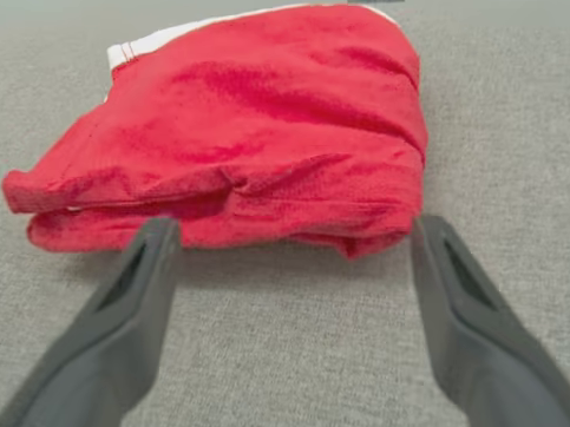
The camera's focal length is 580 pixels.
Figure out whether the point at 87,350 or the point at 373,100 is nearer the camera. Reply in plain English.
Checking the point at 373,100 against the point at 87,350, the one with less depth is the point at 87,350.
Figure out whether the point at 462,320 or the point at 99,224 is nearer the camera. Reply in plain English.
Checking the point at 99,224 against the point at 462,320, the one with less depth is the point at 462,320.
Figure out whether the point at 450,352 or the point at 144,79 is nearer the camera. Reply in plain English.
Checking the point at 144,79 against the point at 450,352, the one with less depth is the point at 450,352.
